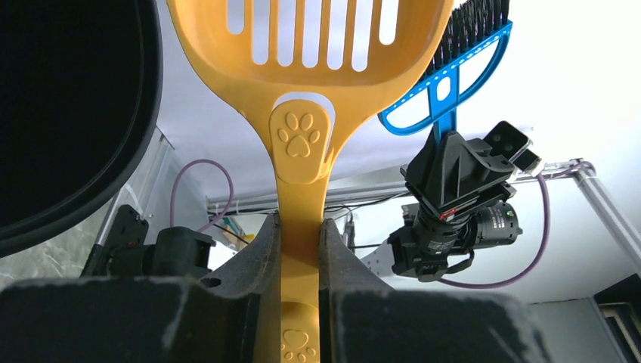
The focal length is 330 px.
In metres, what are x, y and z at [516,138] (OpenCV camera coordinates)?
(0.222, -0.051, 0.366)

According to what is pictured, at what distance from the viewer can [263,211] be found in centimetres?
83.3

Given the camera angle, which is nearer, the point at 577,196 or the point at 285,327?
the point at 285,327

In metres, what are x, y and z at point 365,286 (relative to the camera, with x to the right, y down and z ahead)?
(0.011, 0.024, 0.075)

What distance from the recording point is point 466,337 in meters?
0.032

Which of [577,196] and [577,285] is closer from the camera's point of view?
[577,196]

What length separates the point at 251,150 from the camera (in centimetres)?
71.3

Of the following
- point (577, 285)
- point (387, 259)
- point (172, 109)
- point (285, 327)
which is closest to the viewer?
point (285, 327)

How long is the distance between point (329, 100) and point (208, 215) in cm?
76.9

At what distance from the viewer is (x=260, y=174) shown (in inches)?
30.60

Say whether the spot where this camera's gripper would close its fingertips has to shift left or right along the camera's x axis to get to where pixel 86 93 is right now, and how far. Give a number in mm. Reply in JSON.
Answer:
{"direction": "left", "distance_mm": 134}

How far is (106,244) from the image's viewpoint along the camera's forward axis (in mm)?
479

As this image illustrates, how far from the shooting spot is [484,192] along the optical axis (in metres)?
0.339

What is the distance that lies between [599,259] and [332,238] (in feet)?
5.553

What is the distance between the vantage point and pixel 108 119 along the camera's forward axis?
0.185 meters

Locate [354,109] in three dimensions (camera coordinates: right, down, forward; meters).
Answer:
(0.013, -0.028, 0.121)

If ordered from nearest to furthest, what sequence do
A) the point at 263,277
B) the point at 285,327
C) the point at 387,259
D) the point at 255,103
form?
the point at 263,277, the point at 255,103, the point at 285,327, the point at 387,259

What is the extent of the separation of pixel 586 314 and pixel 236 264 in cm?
231.3

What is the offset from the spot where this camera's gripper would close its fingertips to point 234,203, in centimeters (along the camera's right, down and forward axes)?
(-21.1, 3.4, 68.5)

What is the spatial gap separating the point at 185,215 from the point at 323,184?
67.5 centimetres

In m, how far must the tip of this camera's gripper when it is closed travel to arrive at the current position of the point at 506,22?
0.187

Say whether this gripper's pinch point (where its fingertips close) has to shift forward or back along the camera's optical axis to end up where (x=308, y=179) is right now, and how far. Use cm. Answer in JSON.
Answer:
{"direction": "back", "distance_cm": 3.2}

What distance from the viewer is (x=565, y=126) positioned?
71.8 cm

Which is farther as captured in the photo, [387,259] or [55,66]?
[387,259]

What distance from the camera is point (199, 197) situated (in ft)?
2.594

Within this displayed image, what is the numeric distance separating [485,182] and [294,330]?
0.839 ft

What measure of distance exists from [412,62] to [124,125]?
157 millimetres
